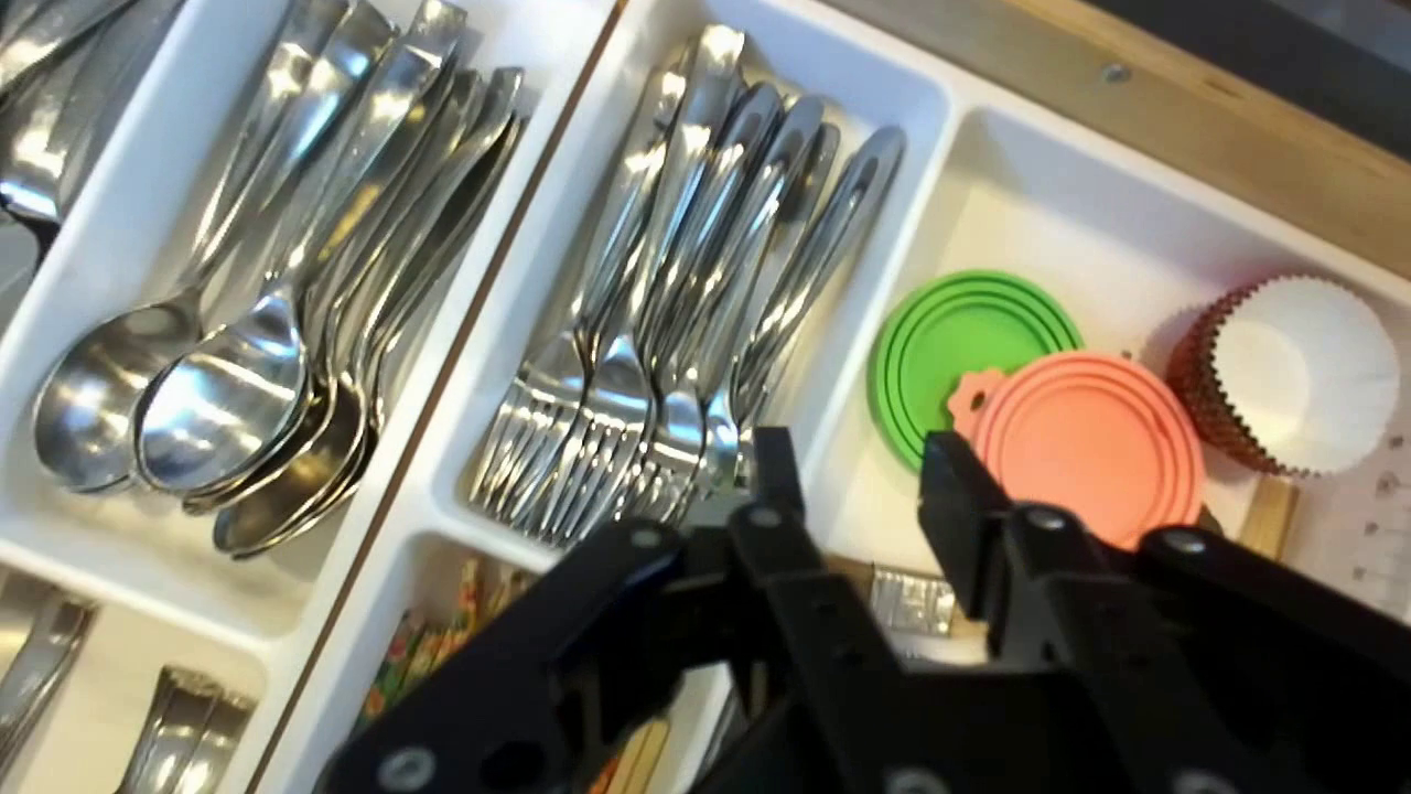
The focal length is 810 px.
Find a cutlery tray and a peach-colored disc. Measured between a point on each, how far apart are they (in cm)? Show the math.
Cutlery tray: pixel (927, 186), depth ≈ 30.0 cm
Peach-colored disc: pixel (1086, 448), depth ≈ 31.2 cm
Gap in the image plane ≈ 11.7 cm
Depth gap = 31.2 - 30.0 = 1.2 cm
Total distance = √(gap in the image plane² + depth gap²) = √(11.7² + 1.2²) = 11.8 cm
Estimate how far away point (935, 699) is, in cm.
8.4
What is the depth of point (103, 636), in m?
0.287
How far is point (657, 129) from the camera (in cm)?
30.9
